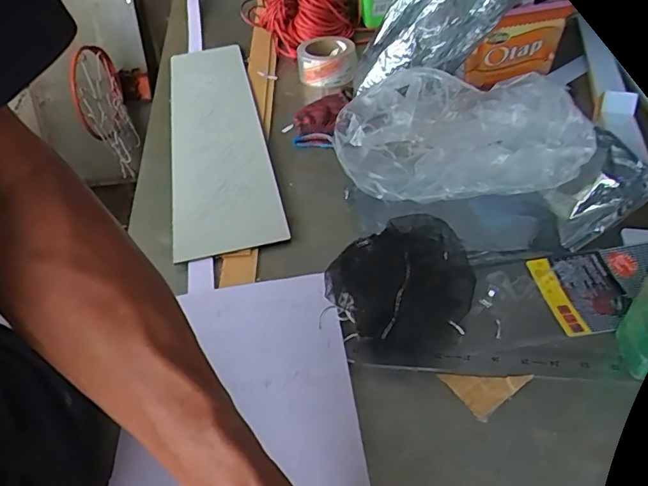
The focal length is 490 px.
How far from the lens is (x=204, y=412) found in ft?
0.819

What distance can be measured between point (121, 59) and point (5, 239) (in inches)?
70.22

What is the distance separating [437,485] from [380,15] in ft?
2.855

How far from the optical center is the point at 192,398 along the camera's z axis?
25.0 cm

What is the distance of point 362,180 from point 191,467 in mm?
382

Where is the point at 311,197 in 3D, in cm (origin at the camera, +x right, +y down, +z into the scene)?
(-1.6, -5.8, 63.3)

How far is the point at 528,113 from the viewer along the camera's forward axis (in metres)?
0.558

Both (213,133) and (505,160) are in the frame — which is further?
(213,133)

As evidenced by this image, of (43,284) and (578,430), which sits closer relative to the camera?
(43,284)

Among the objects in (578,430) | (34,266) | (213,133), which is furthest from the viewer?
(213,133)

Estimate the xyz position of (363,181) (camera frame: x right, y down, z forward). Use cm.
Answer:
(4.6, -7.0, 55.9)

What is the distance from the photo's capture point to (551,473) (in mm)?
372

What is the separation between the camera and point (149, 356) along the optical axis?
0.247 meters

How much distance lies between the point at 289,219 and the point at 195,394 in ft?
1.244

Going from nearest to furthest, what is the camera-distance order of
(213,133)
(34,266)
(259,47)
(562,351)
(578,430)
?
(34,266)
(578,430)
(562,351)
(213,133)
(259,47)

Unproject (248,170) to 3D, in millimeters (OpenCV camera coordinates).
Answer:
(-107, -103, 692)

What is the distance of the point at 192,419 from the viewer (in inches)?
9.74

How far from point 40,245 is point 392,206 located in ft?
1.311

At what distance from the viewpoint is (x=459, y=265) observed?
493 mm

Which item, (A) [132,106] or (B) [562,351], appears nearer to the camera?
(B) [562,351]

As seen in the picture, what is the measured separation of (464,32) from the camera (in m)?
0.698

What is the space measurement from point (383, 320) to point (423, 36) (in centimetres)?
44.3

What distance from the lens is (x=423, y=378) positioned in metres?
0.441
